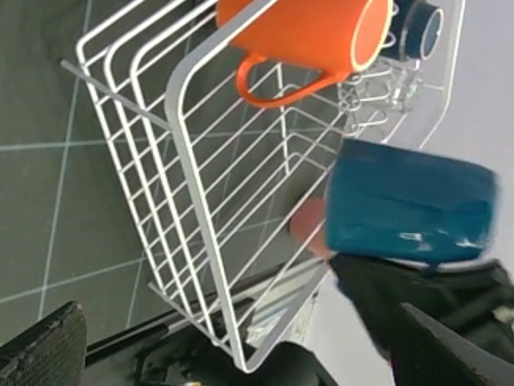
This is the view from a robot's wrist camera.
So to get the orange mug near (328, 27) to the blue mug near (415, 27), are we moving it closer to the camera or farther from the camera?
farther

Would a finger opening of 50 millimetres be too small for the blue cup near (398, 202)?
yes

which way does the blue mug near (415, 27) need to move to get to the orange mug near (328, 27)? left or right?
left

